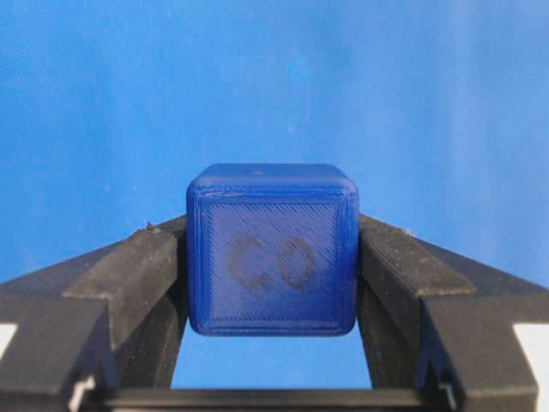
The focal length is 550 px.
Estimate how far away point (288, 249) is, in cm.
12.4
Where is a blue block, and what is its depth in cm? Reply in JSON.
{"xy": [273, 227], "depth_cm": 12.3}
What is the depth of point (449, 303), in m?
0.091
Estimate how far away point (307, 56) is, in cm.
26.9
